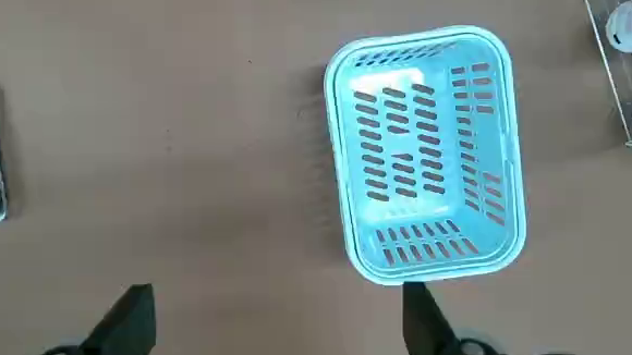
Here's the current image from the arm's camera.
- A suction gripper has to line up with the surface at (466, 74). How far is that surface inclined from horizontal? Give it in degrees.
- 86°
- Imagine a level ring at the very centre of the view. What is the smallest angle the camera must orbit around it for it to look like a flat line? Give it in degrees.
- 79°
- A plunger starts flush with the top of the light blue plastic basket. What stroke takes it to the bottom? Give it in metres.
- 0.15 m
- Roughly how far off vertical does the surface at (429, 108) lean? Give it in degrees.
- 88°
